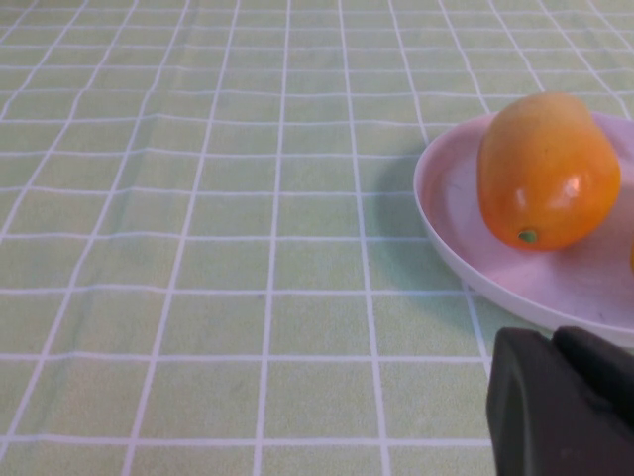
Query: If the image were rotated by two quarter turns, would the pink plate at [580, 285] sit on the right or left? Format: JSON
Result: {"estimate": "left"}
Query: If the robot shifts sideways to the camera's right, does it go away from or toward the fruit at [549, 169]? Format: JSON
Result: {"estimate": "toward"}
